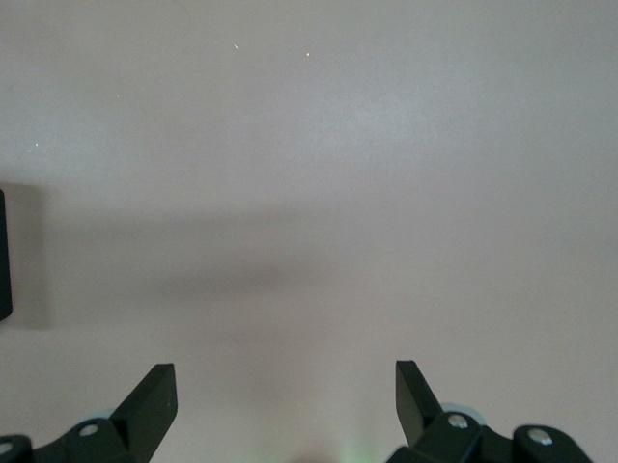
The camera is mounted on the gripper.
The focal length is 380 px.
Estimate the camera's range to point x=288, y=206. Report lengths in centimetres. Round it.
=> 60 cm
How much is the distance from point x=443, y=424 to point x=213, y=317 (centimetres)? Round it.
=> 58 cm
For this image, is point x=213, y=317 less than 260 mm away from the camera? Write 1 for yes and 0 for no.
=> 0
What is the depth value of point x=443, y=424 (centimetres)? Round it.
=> 10 cm
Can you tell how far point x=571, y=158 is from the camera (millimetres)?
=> 579 mm
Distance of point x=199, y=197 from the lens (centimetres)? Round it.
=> 60 cm
